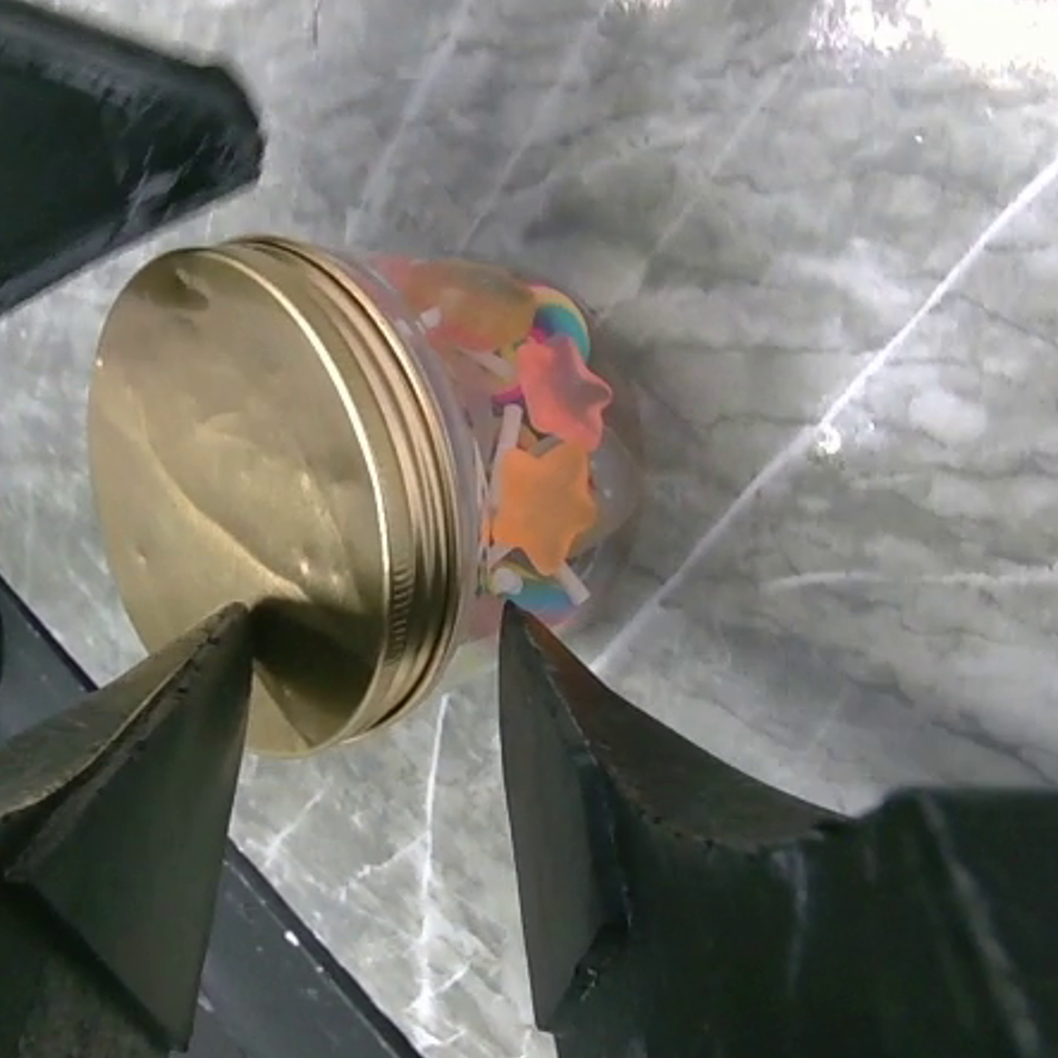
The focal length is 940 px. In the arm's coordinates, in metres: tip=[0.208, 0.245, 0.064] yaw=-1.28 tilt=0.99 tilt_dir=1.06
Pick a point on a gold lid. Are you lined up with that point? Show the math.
Gold lid: pixel (268, 435)
Going straight down, the gripper lands at: (371, 629)
Gap right in the picture ~ -0.003 m
Gap up in the picture ~ 0.032 m
Picture right, in the arm's axes = (cos(yaw), sin(yaw)) = (cos(-1.28), sin(-1.28)) = (0.287, -0.958)
Picture up, in the arm's axes = (-sin(yaw), cos(yaw)) = (0.958, 0.287)
Move = gap right * picture right + gap up * picture up = -0.003 * (0.287, -0.958) + 0.032 * (0.958, 0.287) = (0.030, 0.012) m
Target = tip + move = (0.208, 0.245) + (0.030, 0.012) = (0.238, 0.257) m
Length of the move = sqrt(0.030**2 + 0.012**2) = 0.032 m
Lined up (within 0.02 m)? 0.032 >= 0.02, so no
